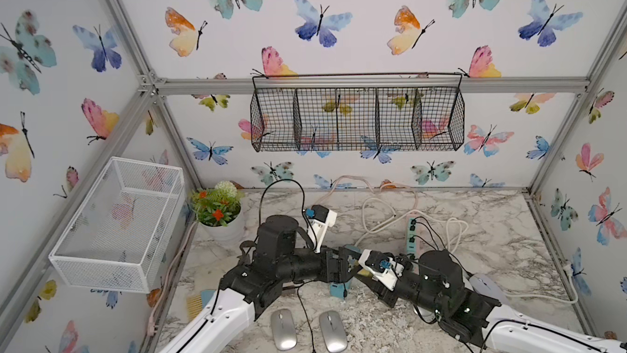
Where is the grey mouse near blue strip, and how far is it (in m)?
(334, 333), 0.889 m
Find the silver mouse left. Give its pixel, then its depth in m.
(282, 321), 0.909 m
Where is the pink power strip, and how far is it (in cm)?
(411, 222), 104.2 cm
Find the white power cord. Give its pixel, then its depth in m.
(364, 201), 1.202 m
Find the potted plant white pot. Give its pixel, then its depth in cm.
(212, 233), 102.5 cm
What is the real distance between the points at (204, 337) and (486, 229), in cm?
92.3
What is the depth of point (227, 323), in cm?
50.4
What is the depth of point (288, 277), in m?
0.638
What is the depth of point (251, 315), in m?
0.542
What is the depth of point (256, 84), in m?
0.937
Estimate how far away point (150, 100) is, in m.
0.944
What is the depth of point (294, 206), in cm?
119.4
